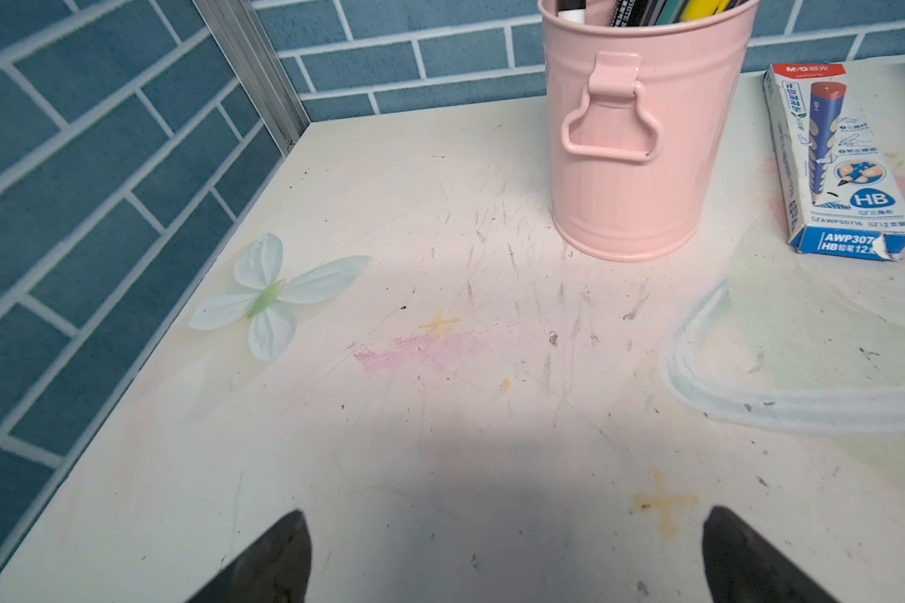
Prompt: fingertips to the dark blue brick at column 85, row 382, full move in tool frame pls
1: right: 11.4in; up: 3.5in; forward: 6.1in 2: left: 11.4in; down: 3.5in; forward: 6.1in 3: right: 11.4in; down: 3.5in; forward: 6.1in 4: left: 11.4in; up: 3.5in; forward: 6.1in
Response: 2

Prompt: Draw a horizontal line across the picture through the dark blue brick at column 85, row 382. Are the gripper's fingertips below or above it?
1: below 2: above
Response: 1

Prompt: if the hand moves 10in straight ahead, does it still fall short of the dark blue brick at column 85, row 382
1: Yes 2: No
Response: 2

